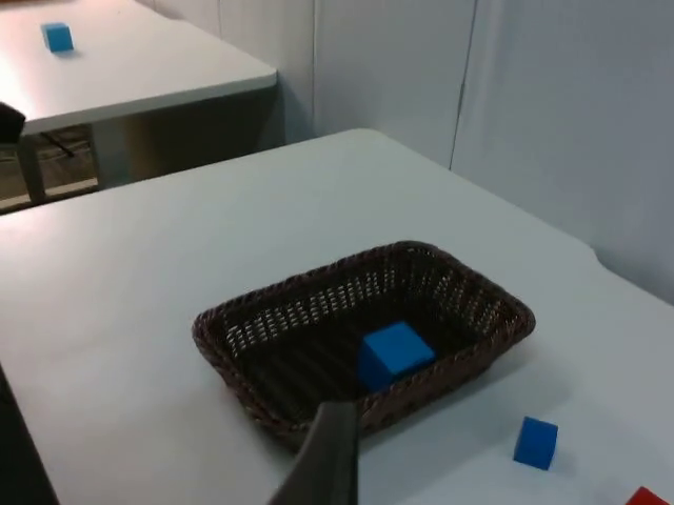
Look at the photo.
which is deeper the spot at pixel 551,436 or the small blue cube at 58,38 The more distant is the small blue cube at 58,38.
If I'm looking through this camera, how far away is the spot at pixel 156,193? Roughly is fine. I'd say 0.93 m.
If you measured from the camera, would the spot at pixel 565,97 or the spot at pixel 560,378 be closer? Going with the spot at pixel 560,378.
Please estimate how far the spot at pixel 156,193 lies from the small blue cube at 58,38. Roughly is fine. Around 0.70 m, point to point.
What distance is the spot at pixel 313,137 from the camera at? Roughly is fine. It's 1.31 m away.
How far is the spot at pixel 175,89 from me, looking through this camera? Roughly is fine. The depth is 1.25 m.
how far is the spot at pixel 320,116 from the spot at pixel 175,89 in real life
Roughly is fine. roughly 0.28 m
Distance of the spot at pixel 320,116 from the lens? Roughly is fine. That's 1.26 m.
